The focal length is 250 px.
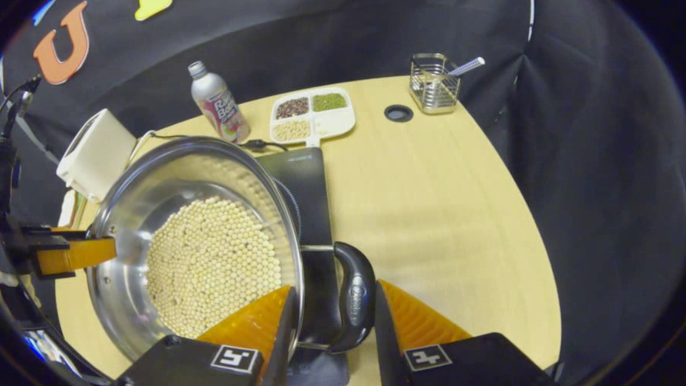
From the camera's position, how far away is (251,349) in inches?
2.70

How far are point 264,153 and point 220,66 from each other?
0.35 metres

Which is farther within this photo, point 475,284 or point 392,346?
point 475,284

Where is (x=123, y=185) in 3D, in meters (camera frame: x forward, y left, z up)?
(0.196, 0.245, 0.009)

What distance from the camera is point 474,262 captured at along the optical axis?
0.27 m

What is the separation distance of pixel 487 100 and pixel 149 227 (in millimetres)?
946

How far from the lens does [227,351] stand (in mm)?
64

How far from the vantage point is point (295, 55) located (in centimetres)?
52.9

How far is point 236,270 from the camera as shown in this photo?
0.671ft

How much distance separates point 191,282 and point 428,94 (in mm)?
468

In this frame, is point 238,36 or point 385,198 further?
point 238,36

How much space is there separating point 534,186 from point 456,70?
65.1 centimetres

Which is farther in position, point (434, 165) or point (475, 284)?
point (434, 165)

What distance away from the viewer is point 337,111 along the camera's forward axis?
0.44 meters

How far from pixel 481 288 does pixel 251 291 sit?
254 mm

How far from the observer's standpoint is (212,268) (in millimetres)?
207

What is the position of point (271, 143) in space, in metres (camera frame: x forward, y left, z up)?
(0.401, 0.120, 0.094)

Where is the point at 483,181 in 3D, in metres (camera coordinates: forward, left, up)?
(0.331, -0.212, 0.019)

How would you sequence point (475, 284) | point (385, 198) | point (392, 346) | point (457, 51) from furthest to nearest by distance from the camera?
1. point (457, 51)
2. point (385, 198)
3. point (475, 284)
4. point (392, 346)

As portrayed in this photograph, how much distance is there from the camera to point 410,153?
14.73 inches

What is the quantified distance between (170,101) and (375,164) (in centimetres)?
63.1

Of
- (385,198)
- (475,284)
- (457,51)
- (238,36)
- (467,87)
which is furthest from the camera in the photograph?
(467,87)

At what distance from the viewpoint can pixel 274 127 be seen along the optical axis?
440mm
